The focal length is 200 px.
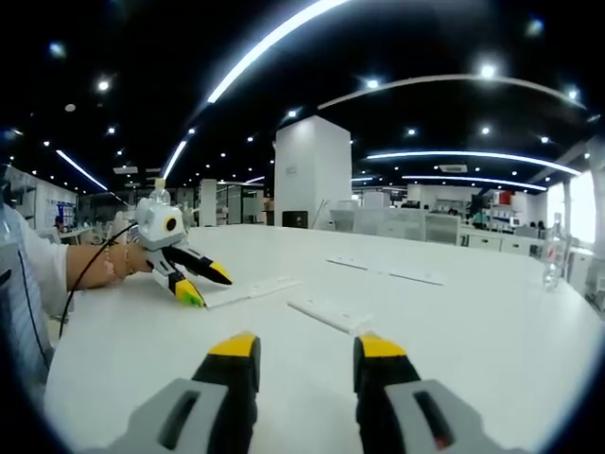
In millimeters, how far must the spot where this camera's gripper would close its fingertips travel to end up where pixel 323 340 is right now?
78

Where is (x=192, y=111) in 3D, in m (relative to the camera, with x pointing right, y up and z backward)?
(-1.944, 2.286, -2.492)

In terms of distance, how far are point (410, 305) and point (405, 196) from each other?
5.64 m

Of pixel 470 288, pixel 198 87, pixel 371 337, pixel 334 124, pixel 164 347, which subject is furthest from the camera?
pixel 334 124

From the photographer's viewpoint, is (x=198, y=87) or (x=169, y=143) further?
(x=169, y=143)

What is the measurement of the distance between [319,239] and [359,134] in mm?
3903

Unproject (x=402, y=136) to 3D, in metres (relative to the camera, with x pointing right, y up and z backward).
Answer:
(2.151, 2.330, -3.546)

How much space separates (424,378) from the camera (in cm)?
11.5

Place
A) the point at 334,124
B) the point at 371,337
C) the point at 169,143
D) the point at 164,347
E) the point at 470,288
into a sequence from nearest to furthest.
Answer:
the point at 371,337 < the point at 164,347 < the point at 470,288 < the point at 334,124 < the point at 169,143

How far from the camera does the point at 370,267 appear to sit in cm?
45.5

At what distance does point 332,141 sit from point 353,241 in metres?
2.81

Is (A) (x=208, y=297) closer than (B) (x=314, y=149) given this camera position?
Yes

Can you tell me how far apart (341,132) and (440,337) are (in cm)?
372.5

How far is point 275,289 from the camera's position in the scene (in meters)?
0.33

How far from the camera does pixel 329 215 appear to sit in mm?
2981

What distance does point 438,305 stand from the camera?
0.24 metres

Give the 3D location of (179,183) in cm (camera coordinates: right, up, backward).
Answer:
(-396.5, 186.0, -521.8)

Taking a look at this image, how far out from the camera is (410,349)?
0.16m

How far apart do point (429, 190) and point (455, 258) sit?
5992mm

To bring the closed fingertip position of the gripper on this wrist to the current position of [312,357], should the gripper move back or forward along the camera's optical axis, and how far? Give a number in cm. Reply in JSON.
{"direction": "forward", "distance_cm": 3.5}

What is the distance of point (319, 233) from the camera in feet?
3.79

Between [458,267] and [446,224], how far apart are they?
154.8 cm

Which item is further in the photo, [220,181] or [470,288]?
[220,181]

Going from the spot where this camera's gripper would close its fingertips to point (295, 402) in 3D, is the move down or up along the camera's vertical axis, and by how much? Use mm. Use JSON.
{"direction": "down", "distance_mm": 60}

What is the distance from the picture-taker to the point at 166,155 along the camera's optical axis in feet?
12.99

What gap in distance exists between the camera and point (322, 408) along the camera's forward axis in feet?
0.34

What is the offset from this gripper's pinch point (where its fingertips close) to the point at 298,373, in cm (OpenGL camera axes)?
(-1.6, -5.5, -1.5)
